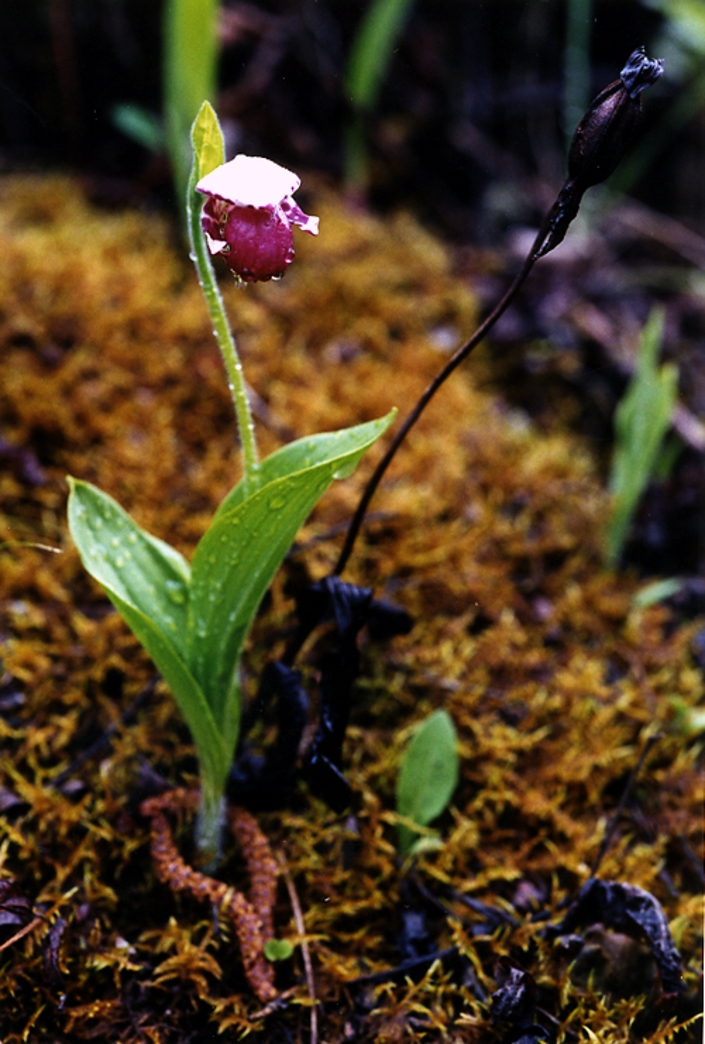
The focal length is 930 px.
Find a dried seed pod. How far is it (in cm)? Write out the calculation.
Location: (598, 146)
Endpoints: (536, 258), (646, 58)
Size in pixels = sqrt((646 - 536)^2 + (258 - 58)^2) = 228 px
Real size: about 4.2 cm
Distance from the camera = focal length * real size / size in pixels = 930 * 4.2 / 228 = 17.1 cm
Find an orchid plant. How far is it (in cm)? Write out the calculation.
Location: (248, 514)
Endpoints: (203, 858), (254, 158)
Size in pixels = sqrt((254 - 203)^2 + (858 - 158)^2) = 702 px
Real size: about 15.0 cm
Distance from the camera = focal length * real size / size in pixels = 930 * 15.0 / 702 = 19.9 cm
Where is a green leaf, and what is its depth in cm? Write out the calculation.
Location: (257, 556)
Endpoints: (195, 675), (392, 412)
Size in pixels = sqrt((392 - 195)^2 + (675 - 412)^2) = 329 px
Real size: about 7.0 cm
Distance from the camera = focal length * real size / size in pixels = 930 * 7.0 / 329 = 19.8 cm
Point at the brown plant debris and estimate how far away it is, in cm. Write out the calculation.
Location: (219, 890)
Endpoints: (165, 792), (275, 995)
Size in pixels = sqrt((275 - 165)^2 + (995 - 792)^2) = 231 px
Real size: about 5.3 cm
Distance from the camera = focal length * real size / size in pixels = 930 * 5.3 / 231 = 21.3 cm
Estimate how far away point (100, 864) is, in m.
0.23
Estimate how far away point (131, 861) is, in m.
0.23
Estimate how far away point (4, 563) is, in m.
0.28
